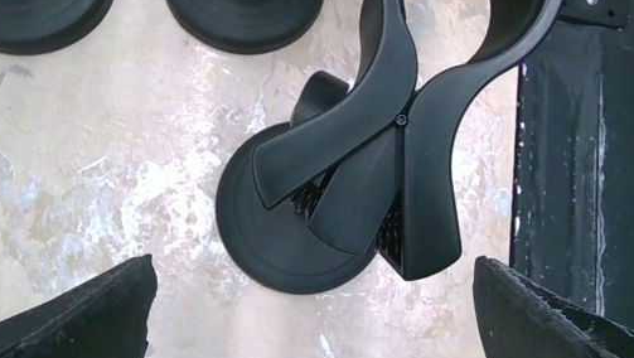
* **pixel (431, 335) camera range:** 349 millimetres.
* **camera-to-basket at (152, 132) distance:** No basket in view.
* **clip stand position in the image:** (405, 125)
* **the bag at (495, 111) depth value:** No bag visible.
